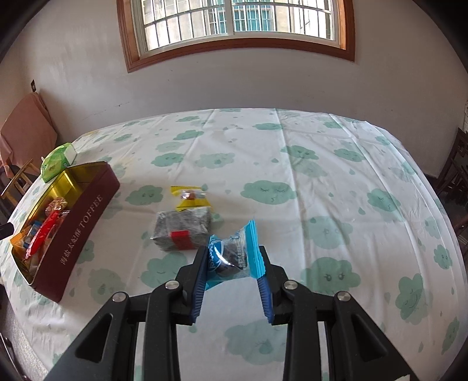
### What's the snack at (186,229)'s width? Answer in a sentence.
For the snack at (186,229), the width is 39 mm.

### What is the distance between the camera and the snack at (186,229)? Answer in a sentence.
The picture puts the snack at (186,229) at a depth of 167 mm.

